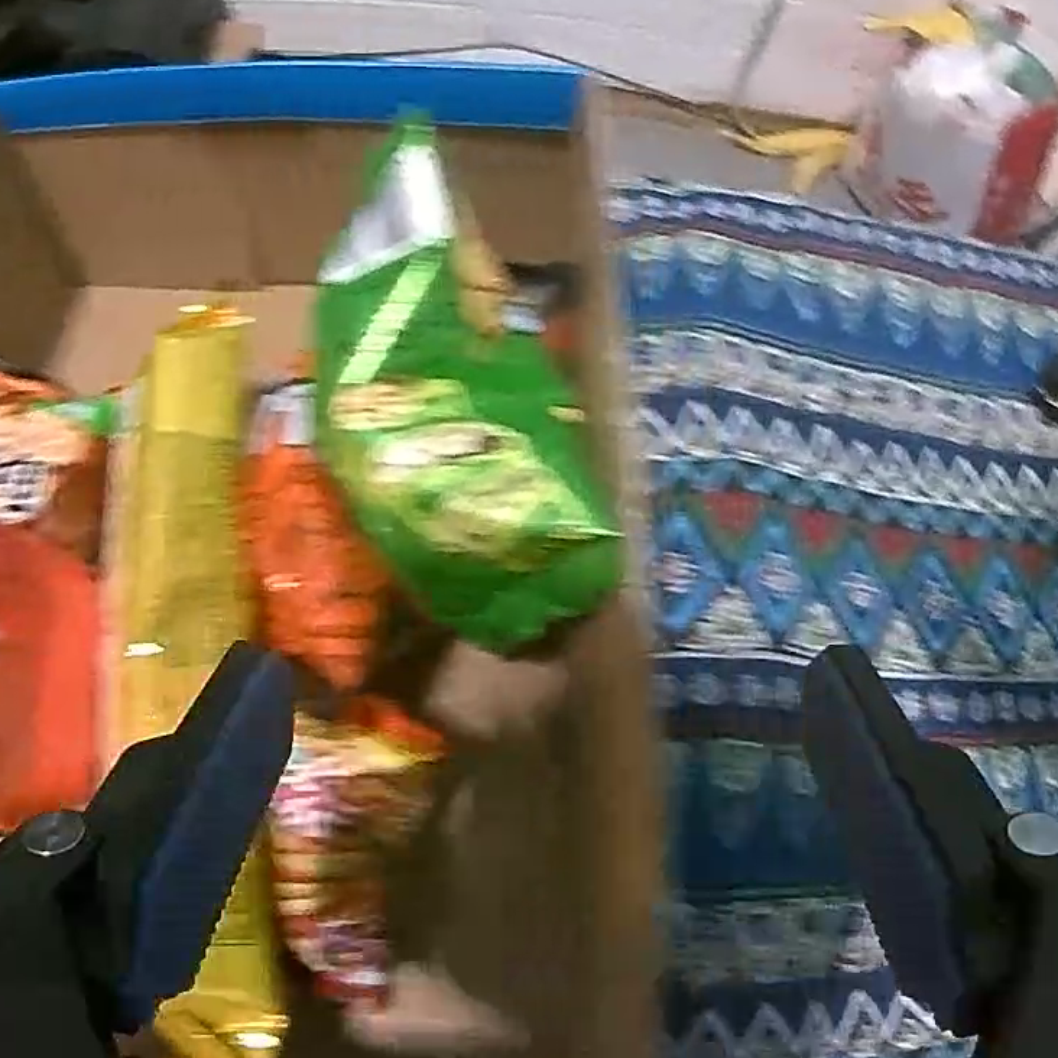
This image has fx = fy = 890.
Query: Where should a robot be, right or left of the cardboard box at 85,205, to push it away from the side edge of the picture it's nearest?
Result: Left.
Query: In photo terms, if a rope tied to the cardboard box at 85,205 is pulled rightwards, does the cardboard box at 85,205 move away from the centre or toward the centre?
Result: Toward the centre.
